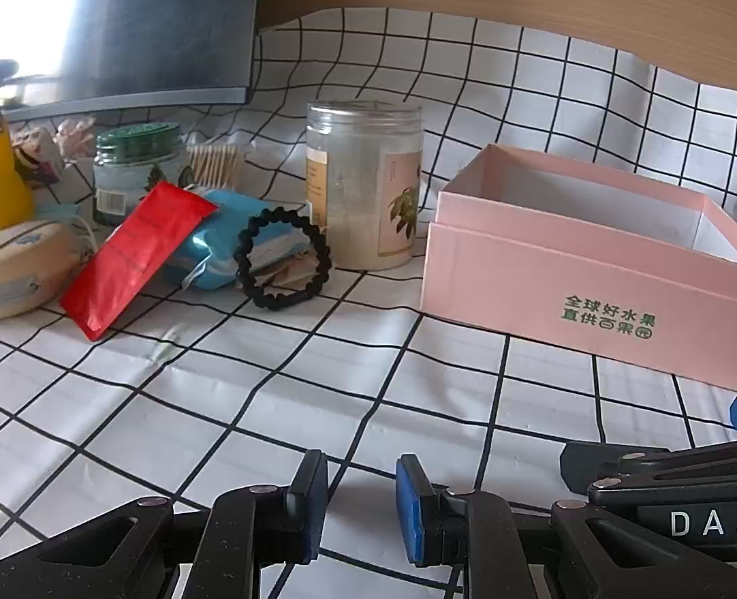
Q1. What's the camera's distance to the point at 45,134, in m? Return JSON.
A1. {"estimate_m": 0.329}

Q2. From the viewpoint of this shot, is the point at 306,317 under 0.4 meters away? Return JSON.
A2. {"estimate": true}

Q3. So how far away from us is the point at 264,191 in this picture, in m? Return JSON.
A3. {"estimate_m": 0.462}

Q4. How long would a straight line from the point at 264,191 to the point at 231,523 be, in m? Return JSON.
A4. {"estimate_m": 0.412}

